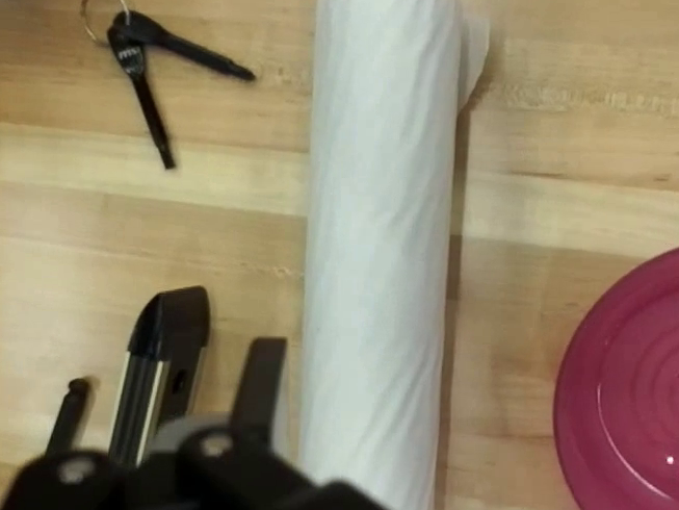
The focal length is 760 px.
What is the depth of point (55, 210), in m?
0.350
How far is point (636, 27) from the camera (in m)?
0.291
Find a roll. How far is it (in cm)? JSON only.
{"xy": [401, 45], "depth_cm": 26.1}
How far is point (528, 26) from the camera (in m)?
0.299
